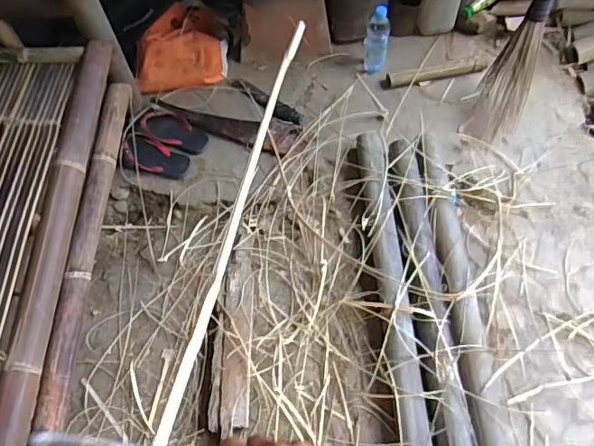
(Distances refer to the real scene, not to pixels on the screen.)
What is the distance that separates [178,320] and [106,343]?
191mm

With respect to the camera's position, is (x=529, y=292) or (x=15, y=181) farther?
(x=529, y=292)

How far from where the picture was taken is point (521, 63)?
1343 millimetres

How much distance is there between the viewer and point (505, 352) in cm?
123.3

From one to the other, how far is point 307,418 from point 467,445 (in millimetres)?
351

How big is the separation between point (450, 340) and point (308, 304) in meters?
0.350

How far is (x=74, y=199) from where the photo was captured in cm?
112.8

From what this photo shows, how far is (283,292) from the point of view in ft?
4.410

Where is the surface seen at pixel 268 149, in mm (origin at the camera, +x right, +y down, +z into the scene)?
(-81, -208, 1456)

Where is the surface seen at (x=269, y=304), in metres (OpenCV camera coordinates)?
(-0.071, 0.210, 1.331)

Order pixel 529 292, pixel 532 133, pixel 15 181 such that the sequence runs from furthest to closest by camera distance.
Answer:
pixel 532 133 → pixel 529 292 → pixel 15 181

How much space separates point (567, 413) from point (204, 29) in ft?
4.578

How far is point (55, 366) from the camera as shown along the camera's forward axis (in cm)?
111.9

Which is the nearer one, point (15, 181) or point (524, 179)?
point (15, 181)

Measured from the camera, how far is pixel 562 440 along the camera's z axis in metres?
1.168

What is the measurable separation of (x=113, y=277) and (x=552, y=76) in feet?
4.506

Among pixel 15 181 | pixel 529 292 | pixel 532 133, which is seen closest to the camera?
pixel 15 181

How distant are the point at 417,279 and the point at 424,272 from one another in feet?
0.087

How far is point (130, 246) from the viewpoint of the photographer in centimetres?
140.8

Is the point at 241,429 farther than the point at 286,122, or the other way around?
the point at 286,122

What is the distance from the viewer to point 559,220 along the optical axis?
1381 millimetres

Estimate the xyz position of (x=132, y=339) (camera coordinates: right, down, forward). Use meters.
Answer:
(-0.420, 0.298, 1.308)

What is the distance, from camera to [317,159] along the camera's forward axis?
4.743 ft
